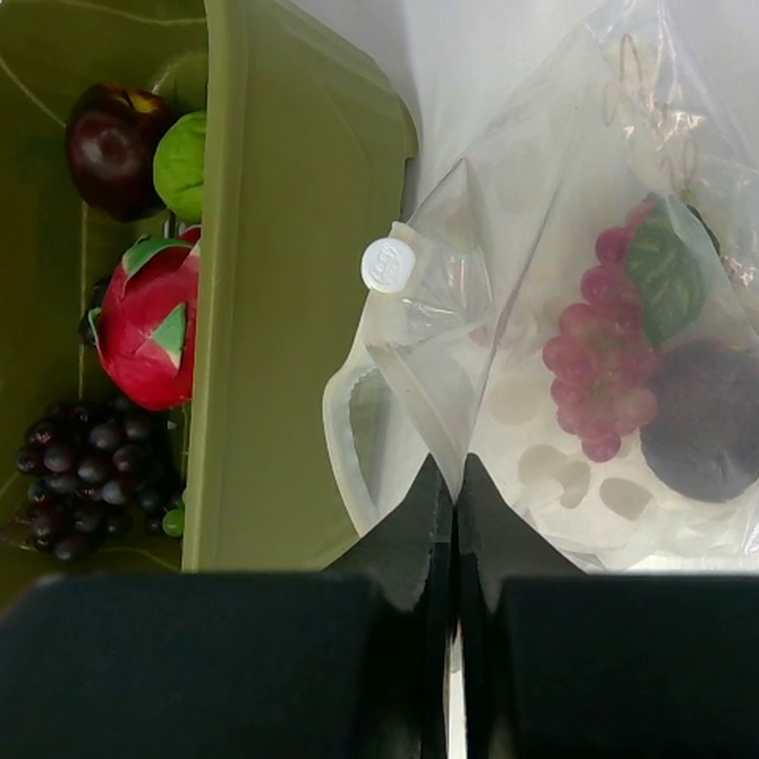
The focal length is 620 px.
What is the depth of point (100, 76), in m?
0.417
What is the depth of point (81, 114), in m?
0.381
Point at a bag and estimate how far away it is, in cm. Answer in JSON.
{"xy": [607, 323], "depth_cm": 32.3}
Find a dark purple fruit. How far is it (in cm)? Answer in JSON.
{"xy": [119, 521], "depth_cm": 41.1}
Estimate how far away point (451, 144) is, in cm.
36.0
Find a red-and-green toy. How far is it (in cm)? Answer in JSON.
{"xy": [144, 320], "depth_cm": 34.6}
